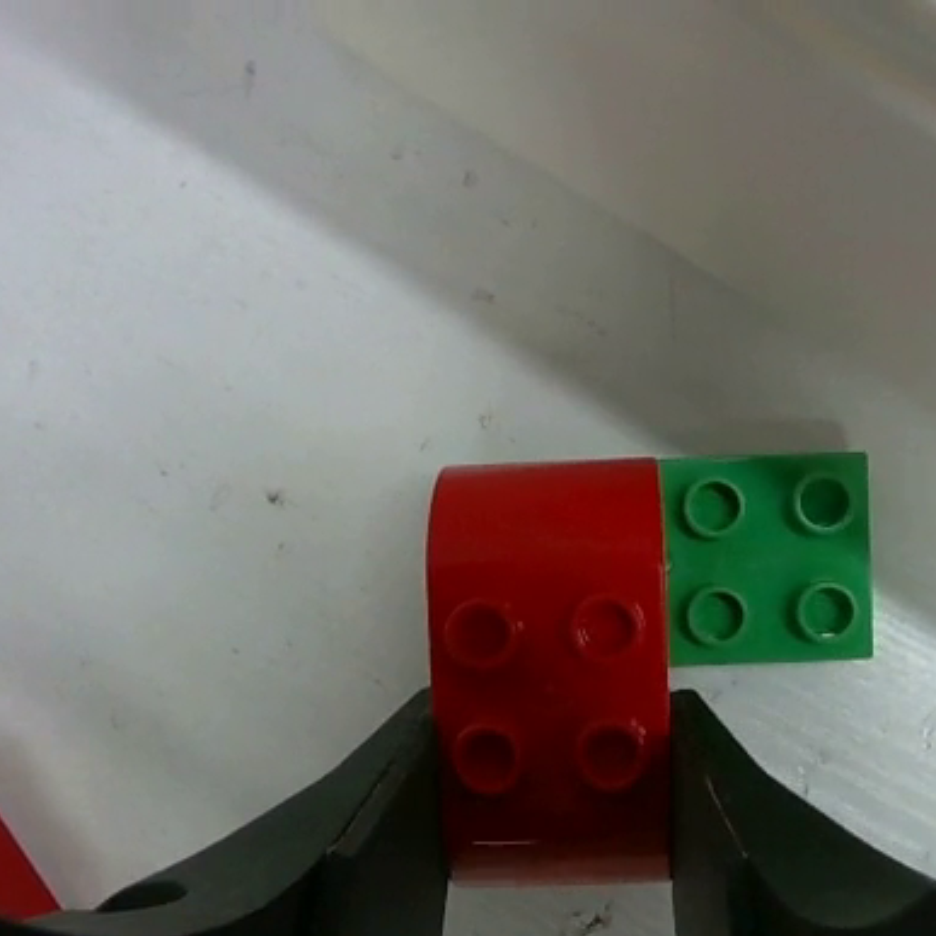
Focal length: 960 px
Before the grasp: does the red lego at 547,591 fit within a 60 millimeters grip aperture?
yes
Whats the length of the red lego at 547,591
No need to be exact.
around 57 millimeters
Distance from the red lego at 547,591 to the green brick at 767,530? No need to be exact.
around 36 millimeters
